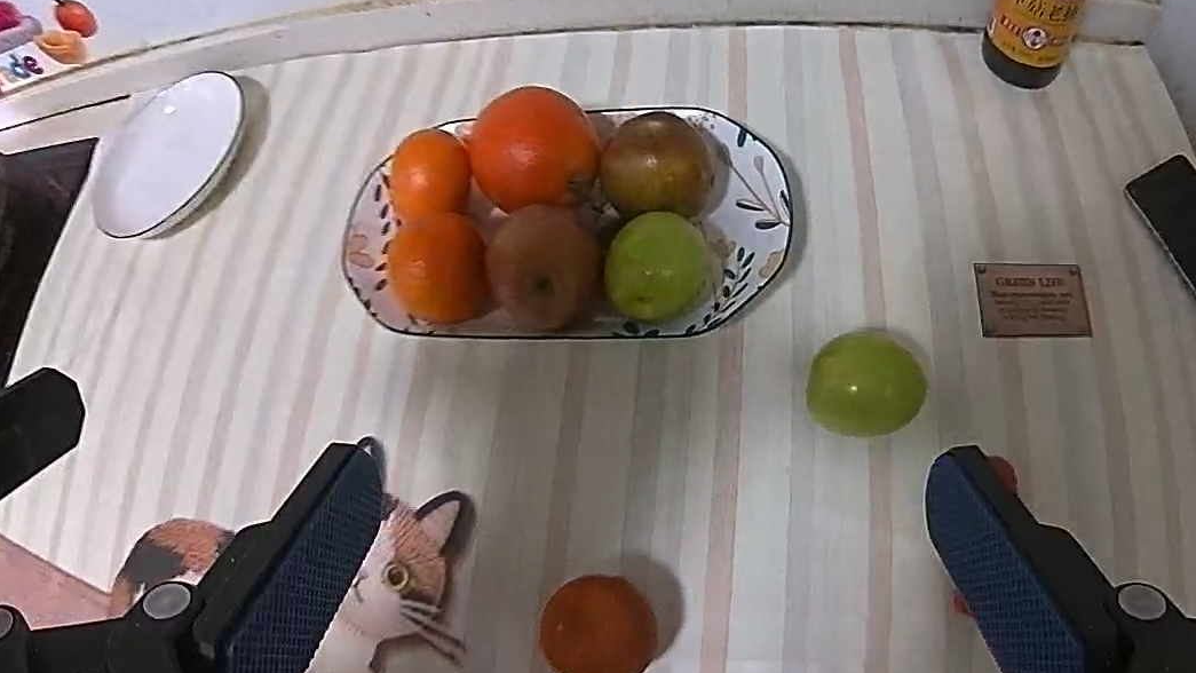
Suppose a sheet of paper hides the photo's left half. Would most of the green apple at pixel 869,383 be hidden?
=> no
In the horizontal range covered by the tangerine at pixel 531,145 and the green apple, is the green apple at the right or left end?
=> right
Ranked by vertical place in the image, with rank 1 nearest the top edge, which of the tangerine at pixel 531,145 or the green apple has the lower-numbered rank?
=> the tangerine
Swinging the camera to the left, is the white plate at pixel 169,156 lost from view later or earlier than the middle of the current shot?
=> later
